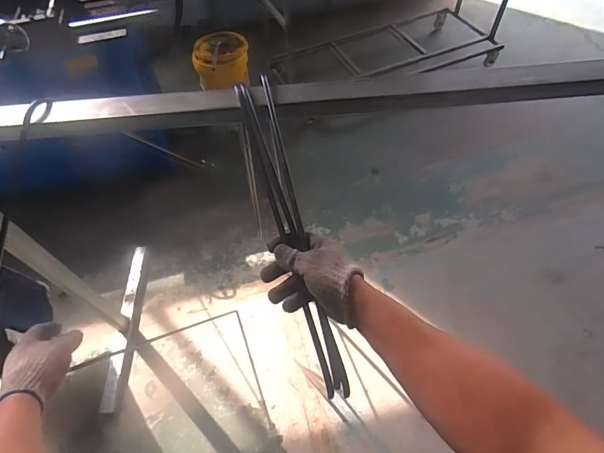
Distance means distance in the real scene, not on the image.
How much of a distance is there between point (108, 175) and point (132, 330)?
30.69 inches

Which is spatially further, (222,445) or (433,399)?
(222,445)

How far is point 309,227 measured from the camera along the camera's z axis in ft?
6.132

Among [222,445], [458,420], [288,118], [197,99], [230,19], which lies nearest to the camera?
[458,420]

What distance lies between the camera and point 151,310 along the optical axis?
165.4 cm

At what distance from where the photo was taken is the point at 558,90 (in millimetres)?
653

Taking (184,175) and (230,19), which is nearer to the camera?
(184,175)

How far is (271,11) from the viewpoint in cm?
200.3

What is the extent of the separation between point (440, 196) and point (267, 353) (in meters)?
1.218

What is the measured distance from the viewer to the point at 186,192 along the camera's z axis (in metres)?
1.960

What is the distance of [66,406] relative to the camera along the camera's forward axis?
1420 mm

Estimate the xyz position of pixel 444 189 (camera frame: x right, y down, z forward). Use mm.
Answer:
(762, -200, 2039)

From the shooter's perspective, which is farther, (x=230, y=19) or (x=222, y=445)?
(x=230, y=19)

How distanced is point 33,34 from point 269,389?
159.6 centimetres

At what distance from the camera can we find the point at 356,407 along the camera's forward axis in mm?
1439

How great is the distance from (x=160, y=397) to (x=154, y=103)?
1253 millimetres

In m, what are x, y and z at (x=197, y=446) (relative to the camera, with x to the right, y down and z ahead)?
(-0.380, 0.795, 1.370)

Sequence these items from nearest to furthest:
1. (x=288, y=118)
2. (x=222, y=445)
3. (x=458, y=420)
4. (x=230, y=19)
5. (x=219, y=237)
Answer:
(x=458, y=420) < (x=222, y=445) < (x=219, y=237) < (x=288, y=118) < (x=230, y=19)

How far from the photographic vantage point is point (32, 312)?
1274 millimetres

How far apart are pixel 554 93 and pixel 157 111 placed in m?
0.695

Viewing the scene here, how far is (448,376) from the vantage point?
1.313 feet

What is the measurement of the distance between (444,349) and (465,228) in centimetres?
158.9

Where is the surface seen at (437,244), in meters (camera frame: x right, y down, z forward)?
(0.643, 0.086, 1.812)
